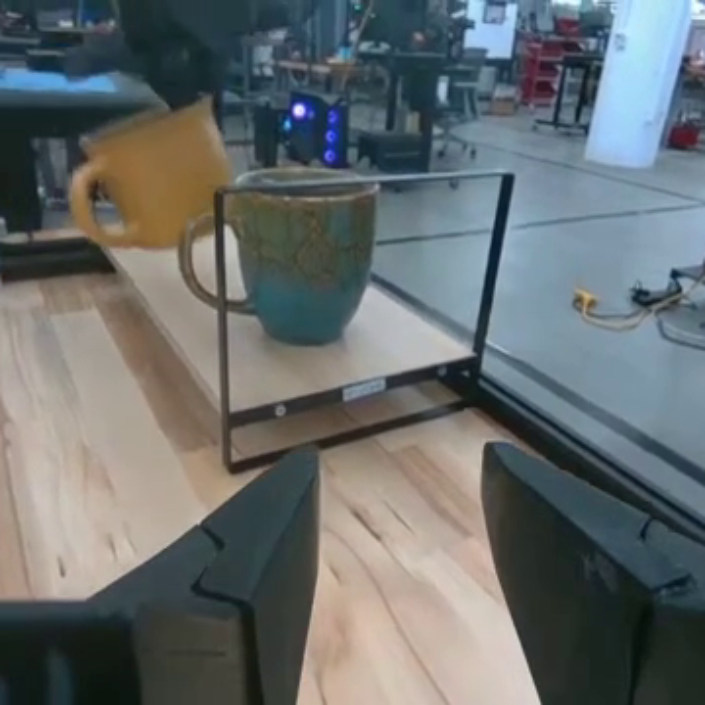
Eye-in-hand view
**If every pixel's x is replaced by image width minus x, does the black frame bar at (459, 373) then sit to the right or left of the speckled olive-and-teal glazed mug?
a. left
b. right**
a

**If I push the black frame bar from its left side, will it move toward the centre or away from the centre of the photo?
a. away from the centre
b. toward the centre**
a

